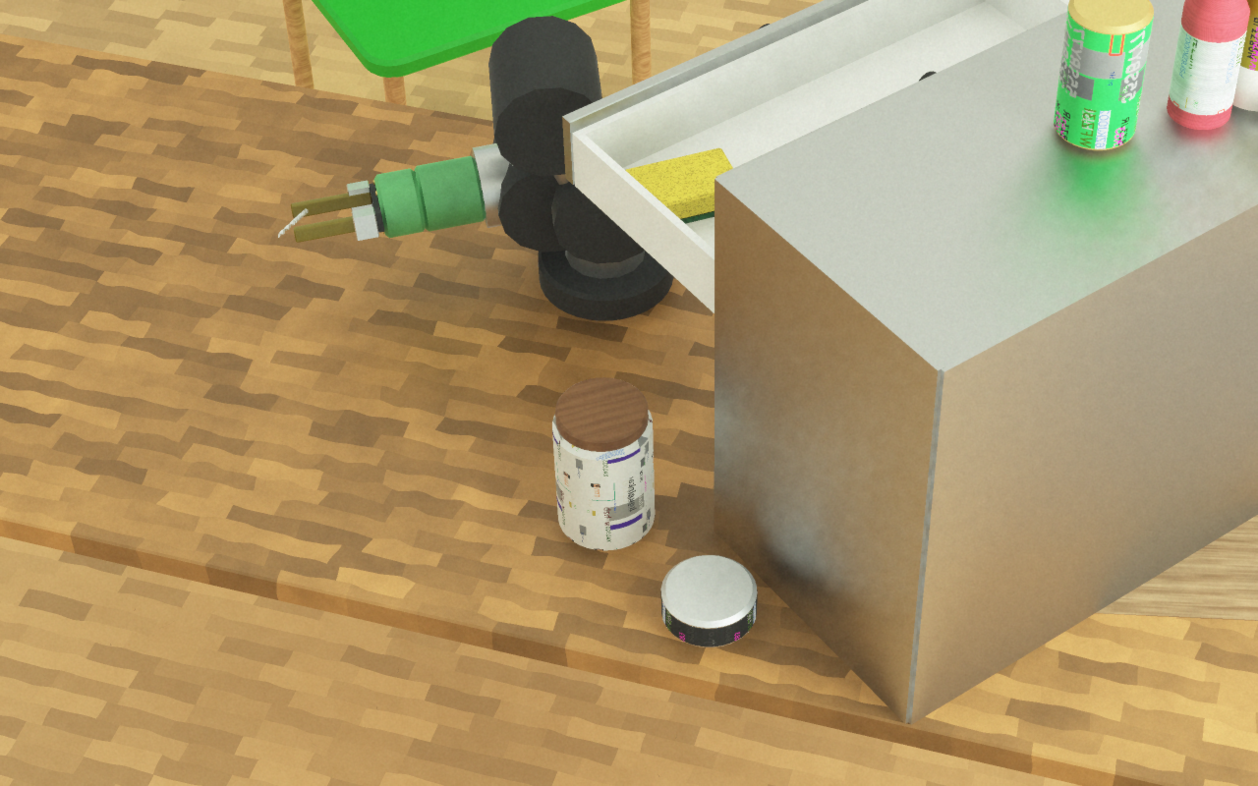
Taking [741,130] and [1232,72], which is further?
[741,130]

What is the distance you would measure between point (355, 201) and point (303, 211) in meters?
0.05

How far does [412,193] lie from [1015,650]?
2.436ft

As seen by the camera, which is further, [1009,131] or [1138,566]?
[1138,566]

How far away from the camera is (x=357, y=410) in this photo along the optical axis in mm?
2333

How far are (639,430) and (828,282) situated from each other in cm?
33.2

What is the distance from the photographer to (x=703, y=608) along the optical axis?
2.10 m

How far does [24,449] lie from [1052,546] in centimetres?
98.8

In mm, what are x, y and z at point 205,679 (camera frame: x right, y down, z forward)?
(-537, 363, 3033)

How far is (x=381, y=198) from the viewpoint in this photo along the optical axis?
7.695ft

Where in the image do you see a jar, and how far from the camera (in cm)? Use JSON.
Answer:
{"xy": [603, 464], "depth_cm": 210.6}

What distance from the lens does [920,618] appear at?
6.381 ft

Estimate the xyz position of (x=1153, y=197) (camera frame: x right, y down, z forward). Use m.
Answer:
(0.413, -0.154, 1.884)

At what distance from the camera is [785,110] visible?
2.24 metres

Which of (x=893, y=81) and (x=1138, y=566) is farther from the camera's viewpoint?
(x=893, y=81)

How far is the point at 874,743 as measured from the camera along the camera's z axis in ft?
9.63

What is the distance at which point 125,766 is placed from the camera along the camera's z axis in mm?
2938

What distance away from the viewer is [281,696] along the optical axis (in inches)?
118.53
